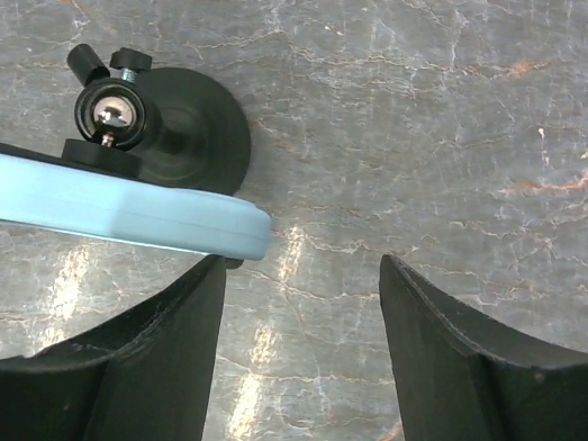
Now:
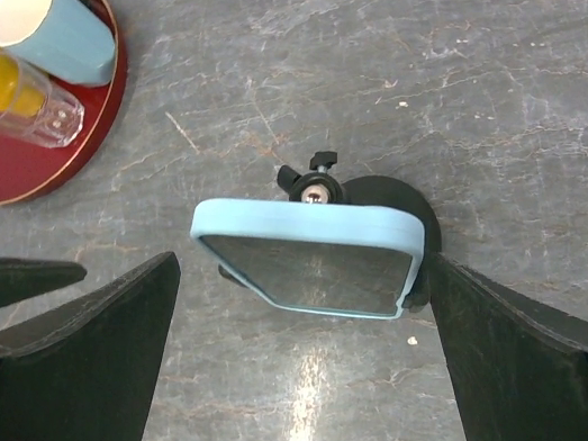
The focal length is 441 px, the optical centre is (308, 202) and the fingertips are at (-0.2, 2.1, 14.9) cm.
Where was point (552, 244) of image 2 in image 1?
[365, 175]
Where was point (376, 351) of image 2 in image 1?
[179, 259]
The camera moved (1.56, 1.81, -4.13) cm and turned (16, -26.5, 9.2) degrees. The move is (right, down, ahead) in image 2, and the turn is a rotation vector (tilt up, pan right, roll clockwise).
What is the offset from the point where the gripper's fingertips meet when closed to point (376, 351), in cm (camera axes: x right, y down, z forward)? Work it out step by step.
Same point in image 1: (179, 259)
Lens distortion: small
Corrected for the turn = (179, 259) rotated by (-16, 26.5, -9.2) degrees = (408, 396)
Shift in y = 396 - 351 = 45 px
Pixels from centre = 396 - 202 = 194 px
Depth = (focal length × move down - pixels from centre × move ahead) / shift = (441 × 1.81 - 194 × (-4.13)) / 45 = (798.21 - (-801.22)) / 45 = 1599.43 / 45 = 35.5 cm
Right of the camera = (x - centre x) × depth / focal length = (376 - 308) × 35.5 / 441 = 5.5 cm
Down from the camera = (y - centre y) × depth / focal length = (351 - 202) × 35.5 / 441 = 12.0 cm
Offset = (right, down, depth) - fingertips = (5.5, 12.0, 35.5) - (-0.2, 2.1, 14.9) = (5.7, 9.9, 20.6) cm
Would the fingertips close on that exact spot? no
